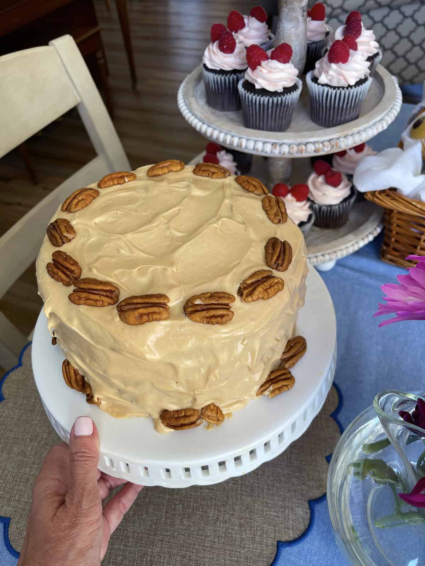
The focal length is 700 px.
What's the minimum gripper opening that fits around the white cake stand located at (200, 443)? Answer: roughly 231 millimetres
Need to know how long the pecan half located at (143, 309) is before moving on. Answer: I'd guess 40 millimetres.
I'm wondering whether the caramel cake located at (175, 293) is less wide than 170 millimetres. Answer: no
How about the chocolate cupcake located at (270, 89), does it exceed 85 millimetres across? Answer: no
What does the pink frosting swirl located at (272, 75) measure lengthwise? Answer: close to 56 millimetres
How broad is the pecan half located at (143, 309)? Answer: Probably around 22 millimetres.
